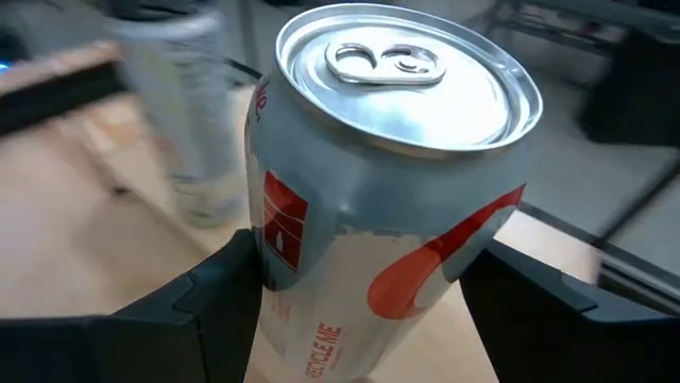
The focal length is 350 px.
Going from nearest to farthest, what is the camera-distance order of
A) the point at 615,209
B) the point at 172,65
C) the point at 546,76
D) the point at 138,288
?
the point at 172,65 < the point at 138,288 < the point at 615,209 < the point at 546,76

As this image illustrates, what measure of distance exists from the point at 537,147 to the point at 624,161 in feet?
1.47

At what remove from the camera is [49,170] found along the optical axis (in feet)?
1.22

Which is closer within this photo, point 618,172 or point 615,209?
point 615,209

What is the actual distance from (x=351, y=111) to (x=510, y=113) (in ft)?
0.11

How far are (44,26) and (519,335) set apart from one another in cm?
363.0

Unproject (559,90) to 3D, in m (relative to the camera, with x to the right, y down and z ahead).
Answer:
(1.471, -0.653, 2.271)

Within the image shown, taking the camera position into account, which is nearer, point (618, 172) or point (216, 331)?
point (216, 331)

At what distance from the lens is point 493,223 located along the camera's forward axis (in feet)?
0.23

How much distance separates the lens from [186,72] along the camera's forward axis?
0.18 m

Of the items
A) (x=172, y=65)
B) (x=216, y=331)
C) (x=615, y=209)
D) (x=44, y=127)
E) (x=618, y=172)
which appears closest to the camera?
(x=216, y=331)

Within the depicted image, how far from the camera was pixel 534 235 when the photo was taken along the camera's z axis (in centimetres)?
28.2

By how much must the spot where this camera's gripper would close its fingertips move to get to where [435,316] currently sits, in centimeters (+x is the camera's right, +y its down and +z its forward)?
(5.4, 6.6, 12.0)

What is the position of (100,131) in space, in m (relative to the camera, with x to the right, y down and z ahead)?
(-0.295, -0.072, 0.423)

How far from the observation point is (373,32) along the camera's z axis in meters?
0.08

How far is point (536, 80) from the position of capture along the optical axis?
92.93 inches

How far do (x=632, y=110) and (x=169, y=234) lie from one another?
2236 millimetres

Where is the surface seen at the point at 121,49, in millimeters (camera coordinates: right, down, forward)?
(-109, -70, 171)

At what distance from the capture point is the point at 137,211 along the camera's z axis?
0.34 m

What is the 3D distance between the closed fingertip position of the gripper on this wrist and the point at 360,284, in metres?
0.04

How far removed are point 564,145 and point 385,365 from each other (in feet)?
6.83

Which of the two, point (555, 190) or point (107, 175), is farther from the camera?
point (555, 190)

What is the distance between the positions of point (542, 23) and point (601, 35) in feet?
1.24

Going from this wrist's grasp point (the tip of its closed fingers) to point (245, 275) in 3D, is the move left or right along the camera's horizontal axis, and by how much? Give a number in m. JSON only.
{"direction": "left", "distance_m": 0.032}

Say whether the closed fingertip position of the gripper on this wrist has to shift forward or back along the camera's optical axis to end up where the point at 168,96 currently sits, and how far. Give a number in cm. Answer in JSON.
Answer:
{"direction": "forward", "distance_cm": 7.6}

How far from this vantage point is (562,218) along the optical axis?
1.48 metres

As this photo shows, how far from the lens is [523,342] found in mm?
73
